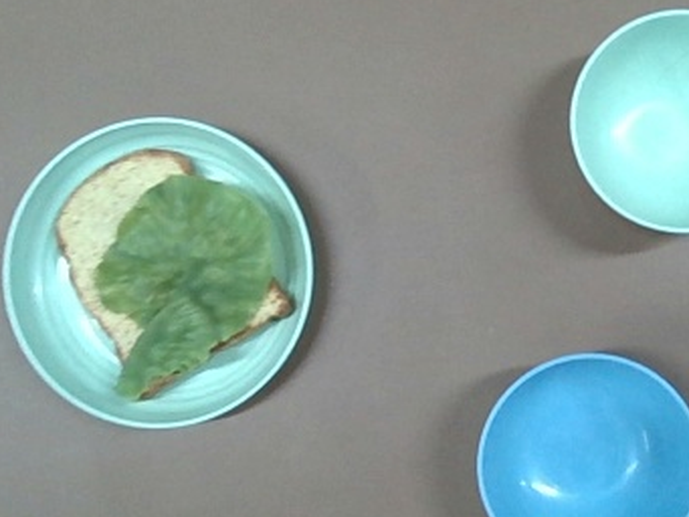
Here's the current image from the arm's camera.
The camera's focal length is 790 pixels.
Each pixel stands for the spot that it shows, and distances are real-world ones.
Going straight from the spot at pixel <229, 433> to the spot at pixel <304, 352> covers 3 inches.
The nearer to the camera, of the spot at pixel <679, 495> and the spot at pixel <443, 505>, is the spot at pixel <679, 495>.
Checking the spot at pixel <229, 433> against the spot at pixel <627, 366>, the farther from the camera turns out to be the spot at pixel <229, 433>.
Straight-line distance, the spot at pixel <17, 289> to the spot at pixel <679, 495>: 17 inches.
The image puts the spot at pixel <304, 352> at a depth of 21 inches.
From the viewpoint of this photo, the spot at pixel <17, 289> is 21 inches away.
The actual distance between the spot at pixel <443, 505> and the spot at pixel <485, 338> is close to 5 inches.
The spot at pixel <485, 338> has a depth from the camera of 20 inches.
